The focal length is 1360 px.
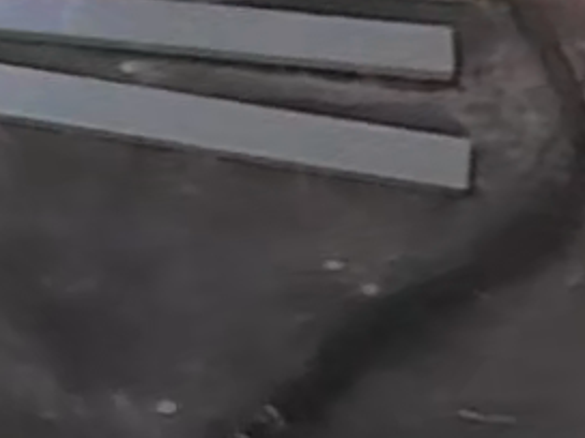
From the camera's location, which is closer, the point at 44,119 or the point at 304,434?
the point at 304,434

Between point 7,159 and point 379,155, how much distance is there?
479 mm

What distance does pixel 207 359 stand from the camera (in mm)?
1614

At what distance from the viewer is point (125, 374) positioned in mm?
1599

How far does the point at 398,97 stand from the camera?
183.1 cm

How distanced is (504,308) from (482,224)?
0.12 metres

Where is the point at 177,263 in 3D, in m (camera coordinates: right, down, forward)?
(-0.141, 0.054, 1.675)

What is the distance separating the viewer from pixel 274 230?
171.2 centimetres

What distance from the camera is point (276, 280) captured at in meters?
1.68

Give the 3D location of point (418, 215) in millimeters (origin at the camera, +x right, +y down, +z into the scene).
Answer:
(157, -4, 1747)

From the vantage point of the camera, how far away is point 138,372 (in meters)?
1.60

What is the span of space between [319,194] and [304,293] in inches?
5.63

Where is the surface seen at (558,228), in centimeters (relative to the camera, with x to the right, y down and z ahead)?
(33.1, 1.2, 176.3)

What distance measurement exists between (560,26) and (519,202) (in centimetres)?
28.7

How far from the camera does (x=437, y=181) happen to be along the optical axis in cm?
177.6

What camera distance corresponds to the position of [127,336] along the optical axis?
1.62 meters

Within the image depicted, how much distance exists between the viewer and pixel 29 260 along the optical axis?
165.6cm

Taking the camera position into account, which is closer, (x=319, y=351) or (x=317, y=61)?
(x=319, y=351)

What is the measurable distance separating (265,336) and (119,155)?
310mm

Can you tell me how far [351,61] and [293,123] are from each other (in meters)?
0.13
